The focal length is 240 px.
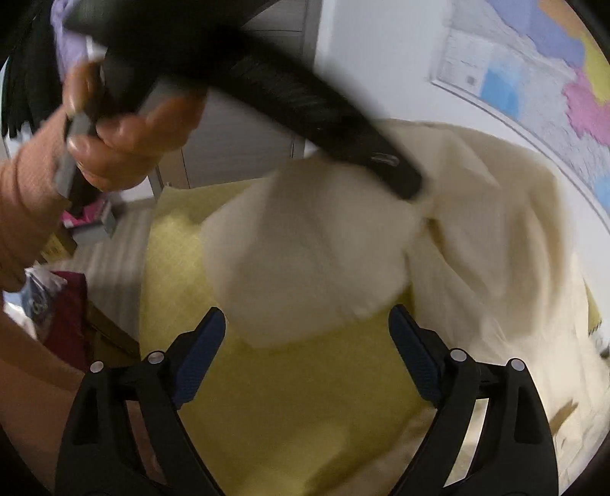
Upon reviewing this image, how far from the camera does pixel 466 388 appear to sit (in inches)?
2.17

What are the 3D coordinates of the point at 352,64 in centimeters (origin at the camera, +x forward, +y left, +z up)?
(68.6, -18.3, 71.7)

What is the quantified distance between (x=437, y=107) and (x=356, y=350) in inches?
21.78

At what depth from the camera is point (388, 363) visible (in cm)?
18.8

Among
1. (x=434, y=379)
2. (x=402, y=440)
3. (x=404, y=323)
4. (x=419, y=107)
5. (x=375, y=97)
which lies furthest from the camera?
(x=375, y=97)

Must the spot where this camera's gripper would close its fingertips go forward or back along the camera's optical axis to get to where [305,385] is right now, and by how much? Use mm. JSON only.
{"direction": "forward", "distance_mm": 41}

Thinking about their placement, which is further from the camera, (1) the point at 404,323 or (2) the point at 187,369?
(1) the point at 404,323

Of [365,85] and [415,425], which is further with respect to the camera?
[365,85]

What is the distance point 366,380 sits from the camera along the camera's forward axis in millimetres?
177

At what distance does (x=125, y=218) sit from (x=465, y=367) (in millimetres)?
1699

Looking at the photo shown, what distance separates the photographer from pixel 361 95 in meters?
0.697

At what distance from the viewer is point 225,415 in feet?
0.471

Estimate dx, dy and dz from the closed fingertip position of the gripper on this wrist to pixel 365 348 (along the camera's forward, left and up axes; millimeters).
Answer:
(67, -54, -53)

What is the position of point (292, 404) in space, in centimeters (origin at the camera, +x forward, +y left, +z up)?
(15.8, 1.0, -12.3)

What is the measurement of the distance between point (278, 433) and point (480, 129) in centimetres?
56.5

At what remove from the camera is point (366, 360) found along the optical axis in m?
0.189

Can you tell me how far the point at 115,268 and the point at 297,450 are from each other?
1.322 m

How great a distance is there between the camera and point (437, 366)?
0.234ft

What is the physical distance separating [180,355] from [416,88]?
2.261 ft

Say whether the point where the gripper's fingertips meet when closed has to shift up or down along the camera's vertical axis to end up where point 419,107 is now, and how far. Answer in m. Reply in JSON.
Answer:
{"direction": "up", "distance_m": 0.404}

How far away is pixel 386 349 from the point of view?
197 millimetres

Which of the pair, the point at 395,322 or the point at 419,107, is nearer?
the point at 395,322

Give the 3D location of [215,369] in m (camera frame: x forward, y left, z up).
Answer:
(0.167, 0.074, -0.098)

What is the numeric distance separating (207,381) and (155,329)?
71 mm

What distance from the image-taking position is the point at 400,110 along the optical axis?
54.5cm

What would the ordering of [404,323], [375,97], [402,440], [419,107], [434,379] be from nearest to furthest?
[434,379] < [404,323] < [402,440] < [419,107] < [375,97]

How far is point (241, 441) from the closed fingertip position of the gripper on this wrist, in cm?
12.1
